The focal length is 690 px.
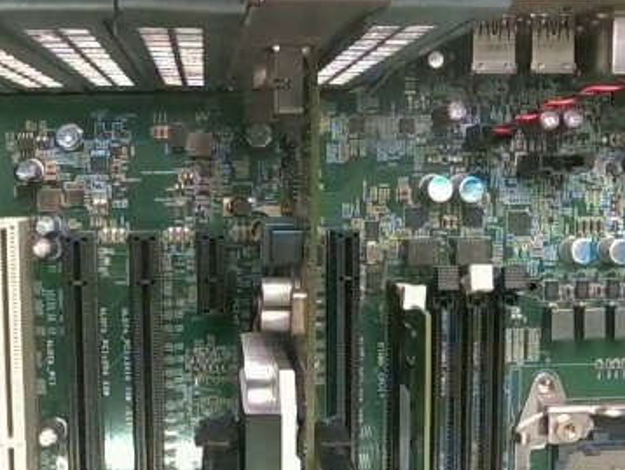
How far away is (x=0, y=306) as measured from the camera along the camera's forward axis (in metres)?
0.193

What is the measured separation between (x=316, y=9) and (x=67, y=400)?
15.3 cm

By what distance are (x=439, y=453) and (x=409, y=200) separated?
0.269 ft

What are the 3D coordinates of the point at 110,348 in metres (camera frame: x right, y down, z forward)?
(-0.063, 0.035, 0.210)

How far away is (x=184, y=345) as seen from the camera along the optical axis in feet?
0.701

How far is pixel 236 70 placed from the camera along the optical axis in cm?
16.5

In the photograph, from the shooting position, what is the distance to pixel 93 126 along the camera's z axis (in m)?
0.204

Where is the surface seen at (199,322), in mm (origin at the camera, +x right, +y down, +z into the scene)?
(-35, 27, 214)

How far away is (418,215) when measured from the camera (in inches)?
8.72

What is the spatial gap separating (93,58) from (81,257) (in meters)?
0.077

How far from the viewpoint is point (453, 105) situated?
20.9 centimetres

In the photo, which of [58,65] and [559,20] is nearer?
[58,65]

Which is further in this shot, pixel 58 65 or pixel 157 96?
pixel 157 96

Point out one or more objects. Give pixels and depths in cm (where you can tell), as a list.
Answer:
- motherboard [152, 177]: 20.8 cm
- gpu [271, 399]

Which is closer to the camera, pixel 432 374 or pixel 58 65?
pixel 58 65

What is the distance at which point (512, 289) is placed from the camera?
21.0cm

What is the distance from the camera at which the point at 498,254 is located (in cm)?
22.7

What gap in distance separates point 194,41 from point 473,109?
0.119m
